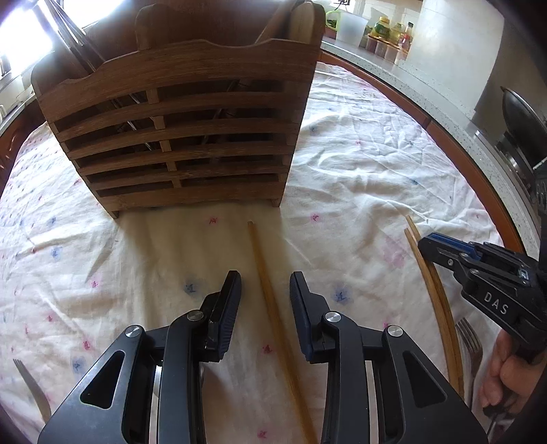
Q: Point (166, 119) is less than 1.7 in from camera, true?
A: No
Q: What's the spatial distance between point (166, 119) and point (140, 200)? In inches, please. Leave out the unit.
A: 2.8
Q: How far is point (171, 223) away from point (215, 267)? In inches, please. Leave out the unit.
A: 1.9
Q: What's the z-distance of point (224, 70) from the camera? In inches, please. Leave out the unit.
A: 2.8
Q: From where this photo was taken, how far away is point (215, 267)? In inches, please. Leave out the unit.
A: 5.1
